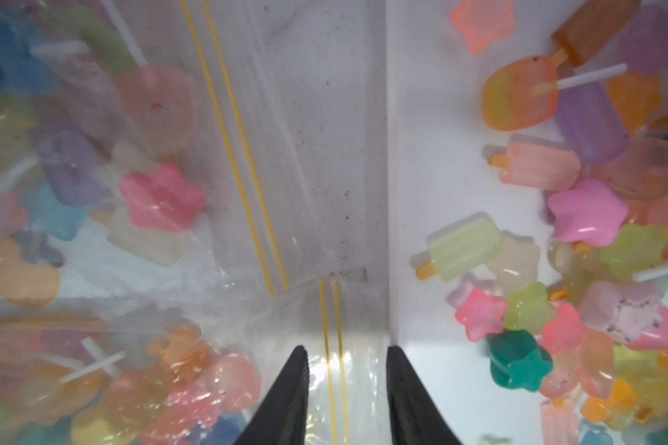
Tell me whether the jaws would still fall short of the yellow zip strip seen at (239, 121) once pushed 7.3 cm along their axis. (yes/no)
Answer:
No
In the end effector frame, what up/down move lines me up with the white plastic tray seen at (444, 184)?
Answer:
5.6 cm up
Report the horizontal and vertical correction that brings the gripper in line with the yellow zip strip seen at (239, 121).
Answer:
4.0 cm to the left, 7.7 cm up
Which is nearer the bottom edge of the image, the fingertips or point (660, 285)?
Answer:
The fingertips
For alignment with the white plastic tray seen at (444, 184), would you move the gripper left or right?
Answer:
Right
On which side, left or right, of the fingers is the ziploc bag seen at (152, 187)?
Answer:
Left
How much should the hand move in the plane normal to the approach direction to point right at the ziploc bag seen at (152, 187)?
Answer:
6.6 cm to the left, 5.9 cm up
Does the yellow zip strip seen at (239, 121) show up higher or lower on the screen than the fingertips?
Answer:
Higher
